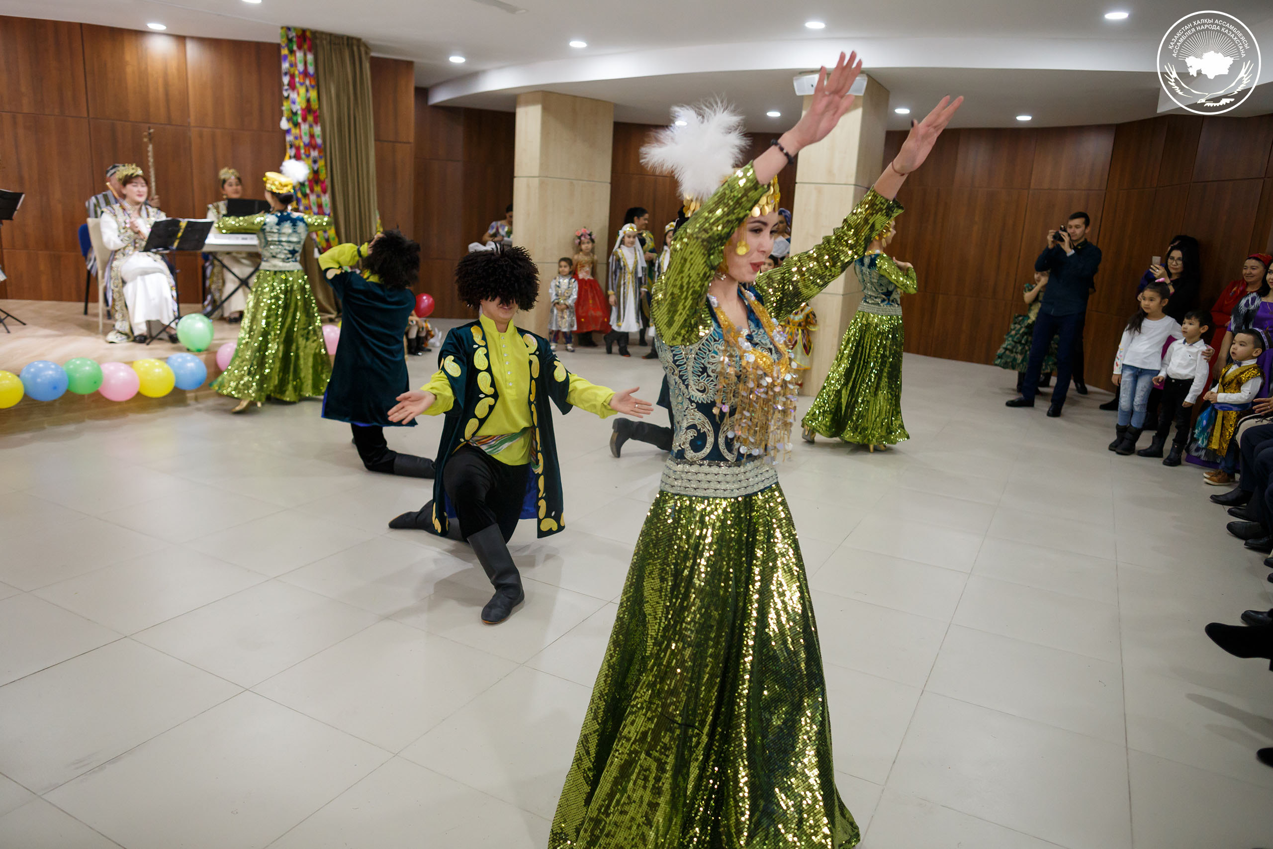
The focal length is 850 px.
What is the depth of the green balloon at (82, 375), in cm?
544.5
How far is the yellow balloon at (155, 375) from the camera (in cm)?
581.6
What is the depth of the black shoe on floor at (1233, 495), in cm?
511.3
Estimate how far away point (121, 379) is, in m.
5.59
